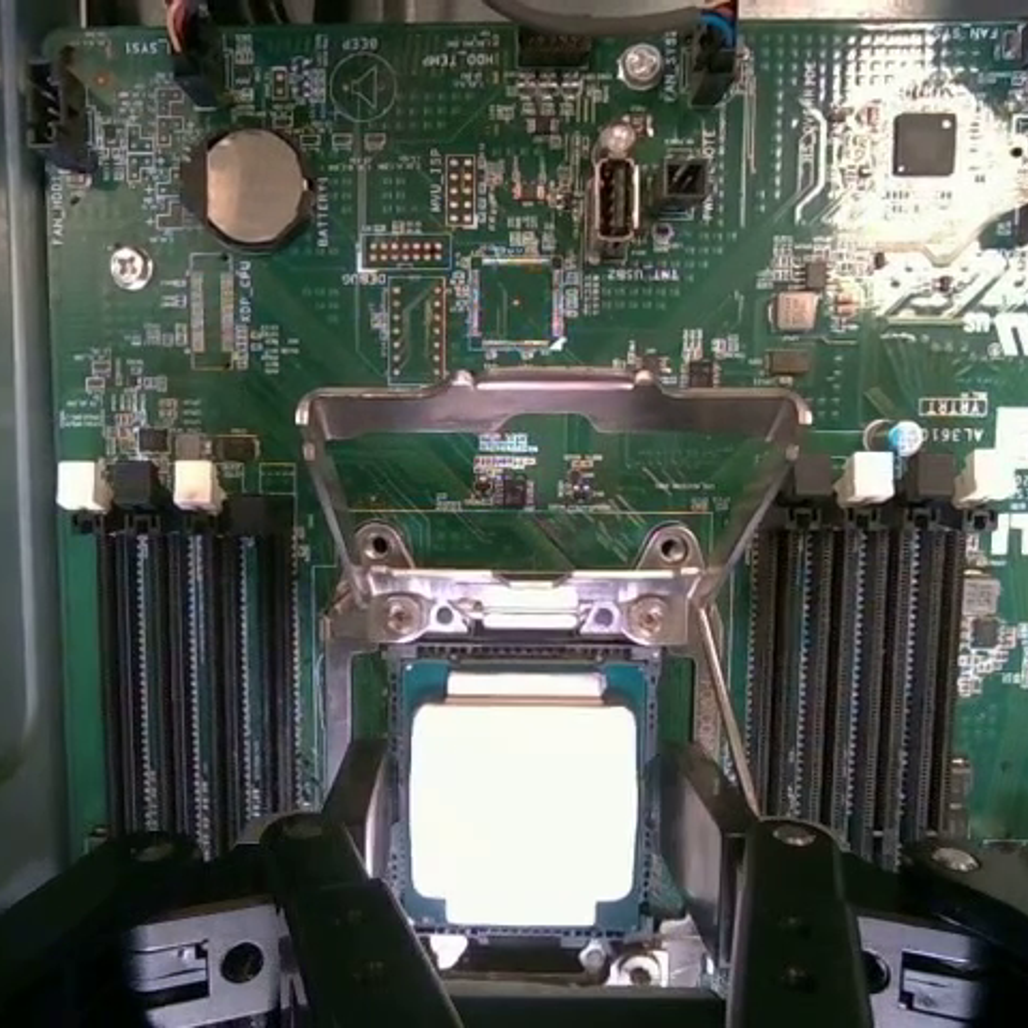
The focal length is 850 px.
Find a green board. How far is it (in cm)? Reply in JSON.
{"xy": [849, 262], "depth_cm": 15.3}
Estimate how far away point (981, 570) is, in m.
0.157
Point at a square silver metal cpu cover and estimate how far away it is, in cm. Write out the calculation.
Pixel: (525, 765)
Edges: (524, 675), (524, 926)
Apparent span = 926 − 675 = 251 px
Physical span ≈ 4.9 cm
Distance from the camera = focal length × physical span ÷ apparent span = 850 × 4.9 ÷ 251 = 16.6 cm
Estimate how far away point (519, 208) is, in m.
0.154
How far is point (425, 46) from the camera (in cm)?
15.2
